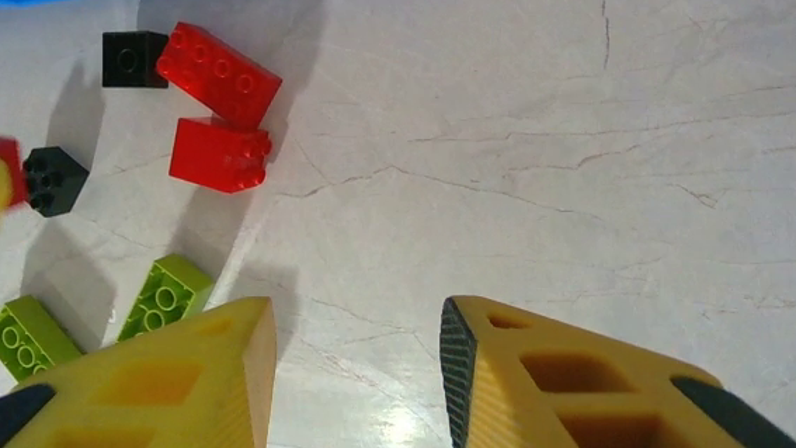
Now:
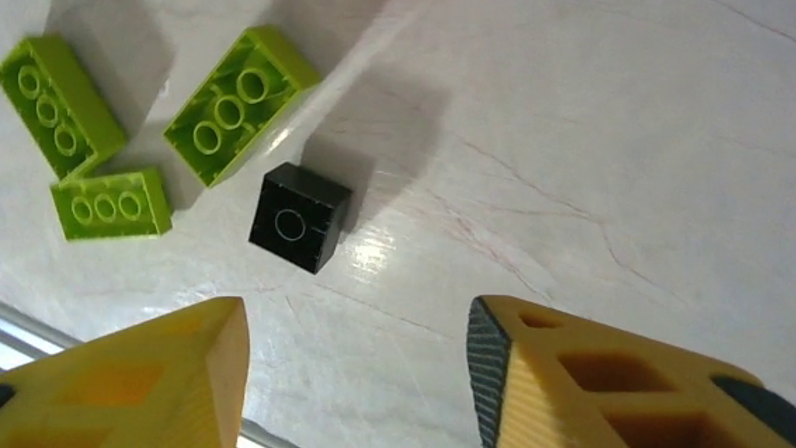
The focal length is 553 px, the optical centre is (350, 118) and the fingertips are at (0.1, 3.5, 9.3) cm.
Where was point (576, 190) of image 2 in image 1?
[390, 314]
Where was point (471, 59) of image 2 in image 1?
[302, 244]
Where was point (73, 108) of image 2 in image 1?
[45, 349]
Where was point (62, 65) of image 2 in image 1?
[35, 317]
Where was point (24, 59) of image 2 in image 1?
[6, 320]
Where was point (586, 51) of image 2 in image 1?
[364, 222]
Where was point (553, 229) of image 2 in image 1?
[387, 346]
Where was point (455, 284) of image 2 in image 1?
[340, 408]
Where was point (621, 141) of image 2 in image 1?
[404, 273]
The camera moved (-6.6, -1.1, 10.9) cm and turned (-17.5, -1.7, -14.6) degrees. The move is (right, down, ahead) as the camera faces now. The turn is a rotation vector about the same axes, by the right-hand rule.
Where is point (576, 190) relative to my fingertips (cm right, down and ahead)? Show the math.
Same point in image 1: (390, 314)
Lens distortion: small
Without the rotation = (390, 314) rotated by (17.5, 1.7, 14.6) degrees = (377, 145)
Parallax in x = 377 - 576 = -199 px
Pixels from centre = 377 - 350 = 27 px
Depth = (focal length · move right - pixels from centre · move ahead) / parallax = (553 · (-6.6) - 27 · 10.9) / (-199) = (-3649.8 - 294.3) / (-199) = -3944.1 / (-199) = 19.8 cm
Right of the camera = (x - centre x) · depth / focal length = (576 - 350) · 19.8 / 553 = 8.1 cm
Down from the camera = (y - centre y) · depth / focal length = (190 - 118) · 19.8 / 553 = 2.6 cm
Offset = (right, down, depth) - fingertips = (8.1, 2.6, 19.8) - (0.1, 3.5, 9.3) = (8.0, -0.9, 10.5) cm
Between the fingers? no
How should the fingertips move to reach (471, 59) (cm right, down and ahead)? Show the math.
Same point in image 1: (302, 244)
Lens distortion: small
Without the rotation = (302, 244) rotated by (17.5, 1.7, 14.6) degrees = (311, 61)
Parallax in x = 311 - 471 = -160 px
Pixels from centre = 311 - 350 = -39 px
Depth = (focal length · move right - pixels from centre · move ahead) / parallax = (553 · (-6.6) - (-39) · 10.9) / (-160) = (-3649.8 - (-425.1)) / (-160) = -3224.7 / (-160) = 20.2 cm
Right of the camera = (x - centre x) · depth / focal length = (471 - 350) · 20.2 / 553 = 4.4 cm
Down from the camera = (y - centre y) · depth / focal length = (59 - 118) · 20.2 / 553 = -2.2 cm
Offset = (right, down, depth) - fingertips = (4.4, -2.2, 20.2) - (0.1, 3.5, 9.3) = (4.3, -5.7, 10.9) cm
Between the fingers? no
